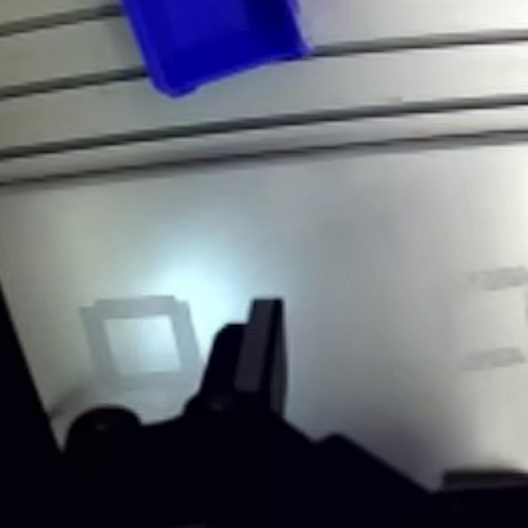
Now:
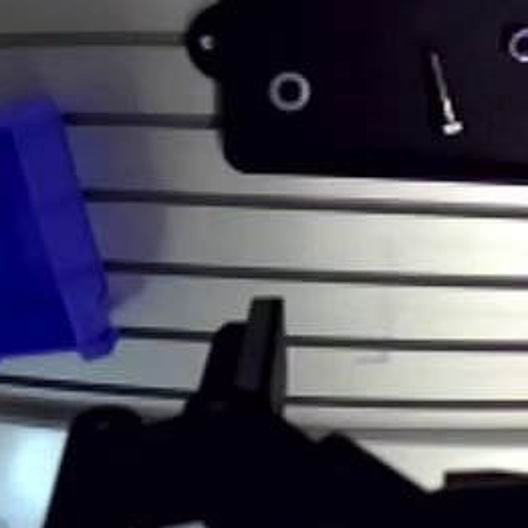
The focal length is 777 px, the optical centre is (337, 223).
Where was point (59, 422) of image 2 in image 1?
[247, 163]
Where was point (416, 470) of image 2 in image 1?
out of view
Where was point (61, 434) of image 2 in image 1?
[250, 175]
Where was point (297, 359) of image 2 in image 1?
[474, 60]
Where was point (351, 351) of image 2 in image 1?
[523, 45]
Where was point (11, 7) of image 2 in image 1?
out of view
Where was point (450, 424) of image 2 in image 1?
out of view
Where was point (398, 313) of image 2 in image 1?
out of view
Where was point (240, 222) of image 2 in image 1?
out of view
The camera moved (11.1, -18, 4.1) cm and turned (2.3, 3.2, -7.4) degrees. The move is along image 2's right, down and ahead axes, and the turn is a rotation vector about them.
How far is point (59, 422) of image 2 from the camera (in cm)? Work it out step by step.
Same point in image 1: (247, 163)
Lens distortion: too large to triangulate
Depth ≈ 53.5 cm
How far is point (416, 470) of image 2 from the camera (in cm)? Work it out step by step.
Same point in image 1: out of view, so can't triangulate
Depth ≈ 55.2 cm
